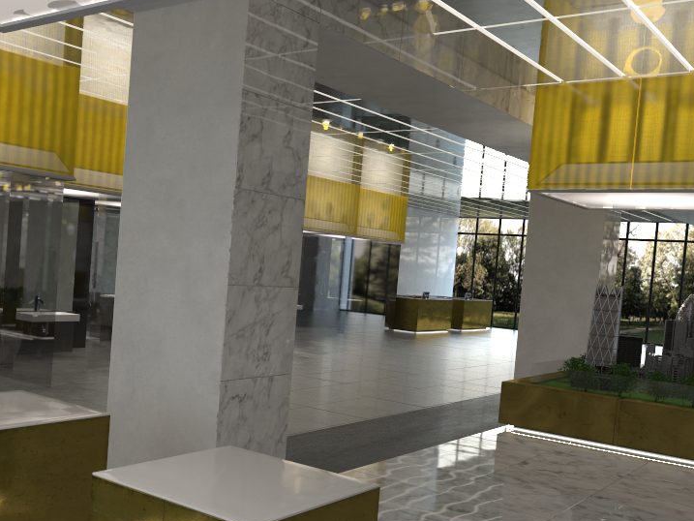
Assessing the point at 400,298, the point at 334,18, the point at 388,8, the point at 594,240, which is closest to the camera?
the point at 334,18

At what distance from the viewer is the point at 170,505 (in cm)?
484

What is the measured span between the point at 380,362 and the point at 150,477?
1956 centimetres

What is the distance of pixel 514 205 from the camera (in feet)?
131

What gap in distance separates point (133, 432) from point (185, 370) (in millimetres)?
1071

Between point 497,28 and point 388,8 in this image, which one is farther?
point 497,28

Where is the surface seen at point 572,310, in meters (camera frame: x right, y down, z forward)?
(4.92, 1.16, 20.82)

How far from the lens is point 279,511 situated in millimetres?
4917

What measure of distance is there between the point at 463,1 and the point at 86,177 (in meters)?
9.14

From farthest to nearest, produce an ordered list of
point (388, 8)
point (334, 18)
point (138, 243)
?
point (388, 8), point (334, 18), point (138, 243)

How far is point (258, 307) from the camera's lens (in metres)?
9.01

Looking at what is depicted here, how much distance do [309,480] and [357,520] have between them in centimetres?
40

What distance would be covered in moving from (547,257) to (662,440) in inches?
284

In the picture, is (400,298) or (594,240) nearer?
(594,240)

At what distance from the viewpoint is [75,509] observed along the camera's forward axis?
6830 millimetres

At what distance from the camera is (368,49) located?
10879 millimetres

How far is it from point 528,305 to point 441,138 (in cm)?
444

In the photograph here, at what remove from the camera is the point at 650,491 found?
12128mm

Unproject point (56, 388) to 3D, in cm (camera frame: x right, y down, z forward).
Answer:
(-524, 236, 1441)

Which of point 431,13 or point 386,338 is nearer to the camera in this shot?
point 431,13

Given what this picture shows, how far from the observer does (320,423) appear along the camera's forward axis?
14.1 meters

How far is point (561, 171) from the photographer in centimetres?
1507

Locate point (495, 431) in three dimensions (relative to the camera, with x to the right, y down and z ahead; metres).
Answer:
(2.44, 2.96, 15.34)
